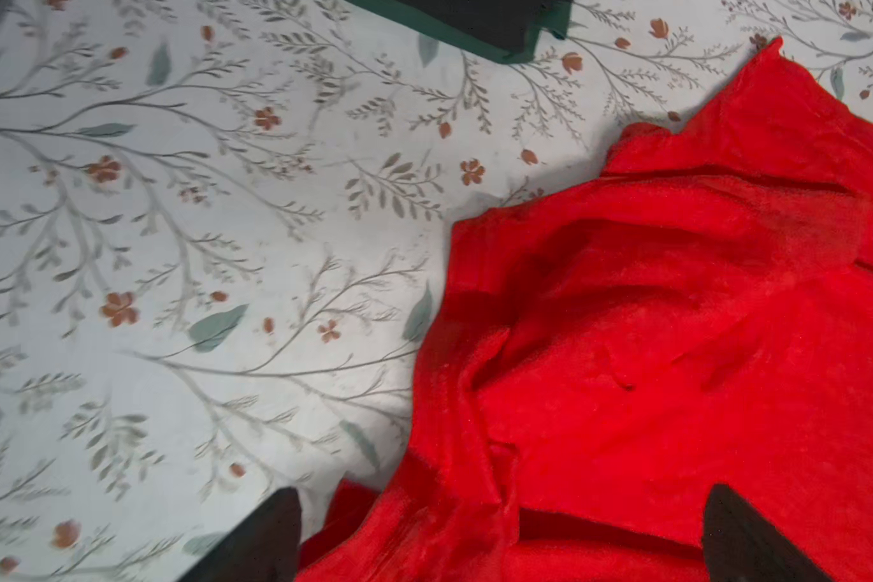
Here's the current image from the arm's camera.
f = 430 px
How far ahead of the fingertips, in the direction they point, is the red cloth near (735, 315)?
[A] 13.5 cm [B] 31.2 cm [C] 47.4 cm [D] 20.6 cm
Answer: A
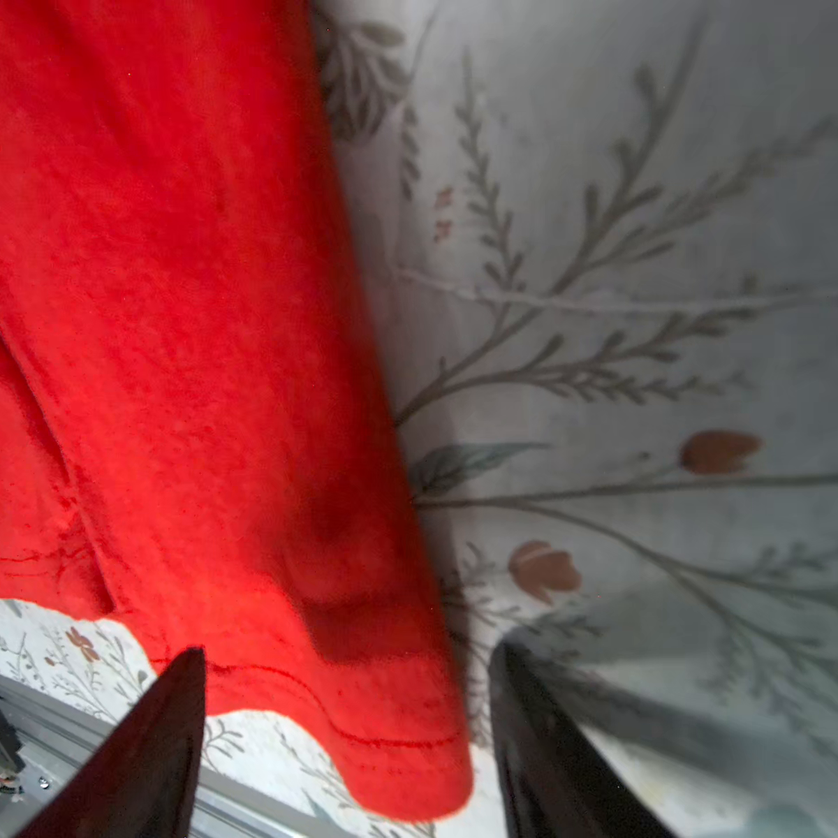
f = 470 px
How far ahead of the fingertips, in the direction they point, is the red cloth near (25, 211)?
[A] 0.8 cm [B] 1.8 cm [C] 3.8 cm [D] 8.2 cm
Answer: C
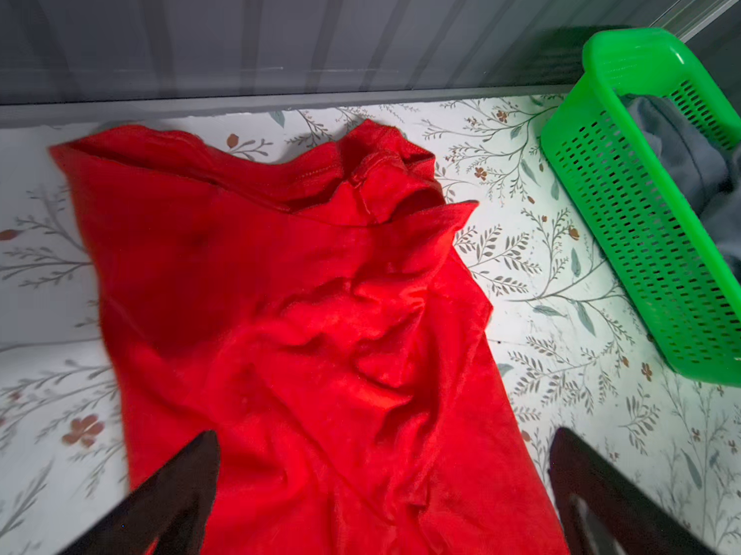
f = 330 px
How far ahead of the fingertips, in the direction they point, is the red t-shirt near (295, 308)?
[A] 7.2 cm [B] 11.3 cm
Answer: B
